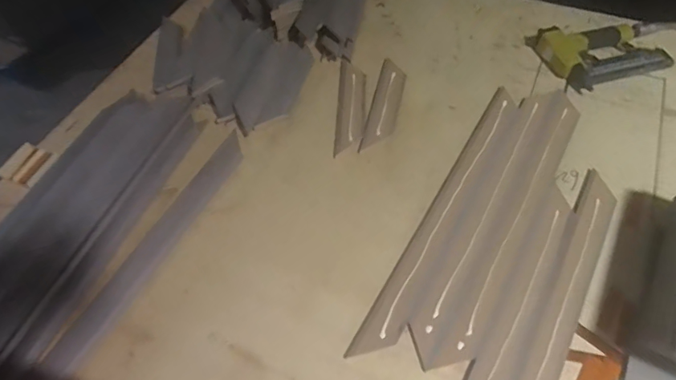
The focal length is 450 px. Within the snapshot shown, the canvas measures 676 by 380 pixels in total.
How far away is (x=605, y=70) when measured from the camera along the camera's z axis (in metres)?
0.782

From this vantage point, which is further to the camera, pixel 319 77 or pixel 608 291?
pixel 319 77

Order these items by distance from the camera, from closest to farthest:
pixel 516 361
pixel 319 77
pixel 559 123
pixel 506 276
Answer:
pixel 516 361 < pixel 506 276 < pixel 559 123 < pixel 319 77

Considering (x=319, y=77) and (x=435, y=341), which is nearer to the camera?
(x=435, y=341)

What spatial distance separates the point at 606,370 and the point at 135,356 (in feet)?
1.883

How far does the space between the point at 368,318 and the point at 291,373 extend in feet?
0.376

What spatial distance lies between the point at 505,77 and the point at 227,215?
21.12 inches

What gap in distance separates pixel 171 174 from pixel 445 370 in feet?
1.598

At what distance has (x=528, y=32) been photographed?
88.1 cm

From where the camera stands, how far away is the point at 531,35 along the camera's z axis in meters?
0.869

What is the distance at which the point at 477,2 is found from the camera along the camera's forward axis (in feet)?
3.066

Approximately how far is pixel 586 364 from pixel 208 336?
46.1 cm

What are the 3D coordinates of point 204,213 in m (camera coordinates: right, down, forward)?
(-0.202, 0.036, 0.683)

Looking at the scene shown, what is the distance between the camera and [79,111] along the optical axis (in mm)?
810

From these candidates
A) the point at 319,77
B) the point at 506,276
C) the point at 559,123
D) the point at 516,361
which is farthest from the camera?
the point at 319,77

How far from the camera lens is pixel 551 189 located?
666 mm

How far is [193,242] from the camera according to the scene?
0.654 meters

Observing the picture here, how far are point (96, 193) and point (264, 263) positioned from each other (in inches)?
10.67

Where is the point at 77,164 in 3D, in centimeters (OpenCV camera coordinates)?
(-40.3, -3.9, 69.9)

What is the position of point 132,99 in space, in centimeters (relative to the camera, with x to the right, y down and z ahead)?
(-35.8, -15.9, 78.7)

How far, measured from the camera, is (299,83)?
810mm

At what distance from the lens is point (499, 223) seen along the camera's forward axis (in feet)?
2.090

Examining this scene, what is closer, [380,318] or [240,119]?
[380,318]
